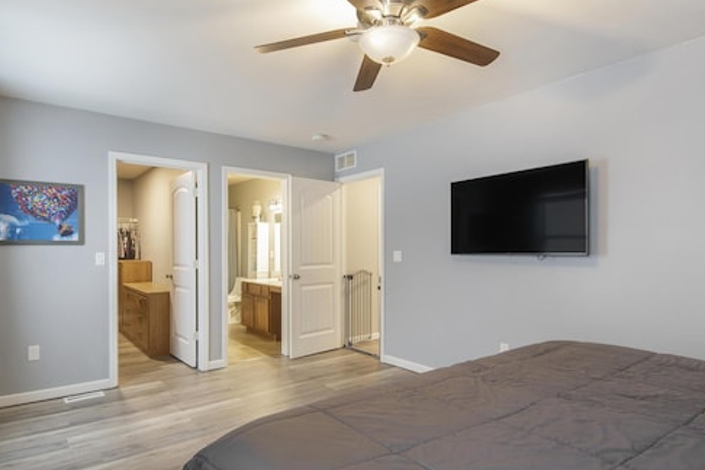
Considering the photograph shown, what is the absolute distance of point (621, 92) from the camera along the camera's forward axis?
285cm

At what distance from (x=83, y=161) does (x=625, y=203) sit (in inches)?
161

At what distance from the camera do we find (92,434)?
268cm

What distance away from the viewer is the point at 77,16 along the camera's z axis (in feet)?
7.05

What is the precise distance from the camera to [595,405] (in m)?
1.39

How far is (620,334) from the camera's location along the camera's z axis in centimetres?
281

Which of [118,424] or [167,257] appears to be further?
[167,257]

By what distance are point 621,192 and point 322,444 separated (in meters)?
2.64

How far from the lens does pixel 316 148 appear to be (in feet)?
16.3

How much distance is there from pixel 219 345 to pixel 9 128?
2561 millimetres

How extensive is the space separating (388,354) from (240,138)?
2.73 meters

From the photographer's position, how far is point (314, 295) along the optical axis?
4848 millimetres

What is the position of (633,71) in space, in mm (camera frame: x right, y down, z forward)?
(1750, -1016, 2796)

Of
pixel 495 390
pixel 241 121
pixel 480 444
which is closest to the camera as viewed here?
pixel 480 444

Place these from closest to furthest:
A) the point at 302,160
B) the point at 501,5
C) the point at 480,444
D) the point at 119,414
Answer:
the point at 480,444 < the point at 501,5 < the point at 119,414 < the point at 302,160

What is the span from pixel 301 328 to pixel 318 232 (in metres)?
1.10

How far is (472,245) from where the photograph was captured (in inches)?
140

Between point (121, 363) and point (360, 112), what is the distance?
11.6 feet

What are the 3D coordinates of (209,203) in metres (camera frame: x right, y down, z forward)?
(-1.43, -0.30, 4.19)

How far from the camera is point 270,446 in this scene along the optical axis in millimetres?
1097

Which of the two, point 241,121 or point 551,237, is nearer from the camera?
point 551,237

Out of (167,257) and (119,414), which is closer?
(119,414)

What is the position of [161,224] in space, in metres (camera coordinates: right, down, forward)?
(-2.61, -0.14, 5.71)
